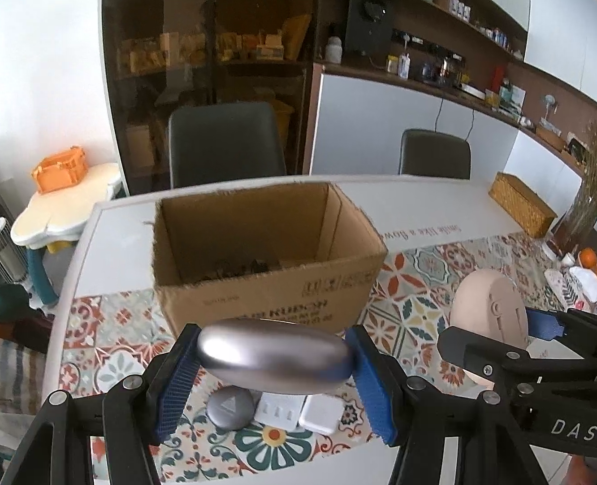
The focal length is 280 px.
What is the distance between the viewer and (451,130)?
122.5cm

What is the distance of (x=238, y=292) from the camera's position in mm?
233

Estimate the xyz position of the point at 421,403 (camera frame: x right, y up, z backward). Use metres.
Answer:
(0.036, -0.044, -0.062)

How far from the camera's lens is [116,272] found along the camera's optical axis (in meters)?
0.40

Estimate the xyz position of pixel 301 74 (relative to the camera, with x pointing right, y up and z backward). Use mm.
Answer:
(29, 757, -1075)

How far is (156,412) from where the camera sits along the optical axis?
0.188 feet

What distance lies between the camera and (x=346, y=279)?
0.920 ft

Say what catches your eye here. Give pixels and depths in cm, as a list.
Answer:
- cardboard box (268,258): 42.7 cm

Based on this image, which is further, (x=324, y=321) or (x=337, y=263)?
(x=324, y=321)

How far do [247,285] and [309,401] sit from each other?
0.15m

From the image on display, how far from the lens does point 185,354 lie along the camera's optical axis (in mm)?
85

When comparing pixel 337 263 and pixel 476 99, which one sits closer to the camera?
pixel 337 263

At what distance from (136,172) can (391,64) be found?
143.6cm

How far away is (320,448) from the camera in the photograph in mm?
247

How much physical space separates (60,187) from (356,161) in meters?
1.50

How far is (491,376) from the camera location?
0.09 m

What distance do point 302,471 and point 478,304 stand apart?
0.25m

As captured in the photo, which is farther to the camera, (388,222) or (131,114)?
(131,114)
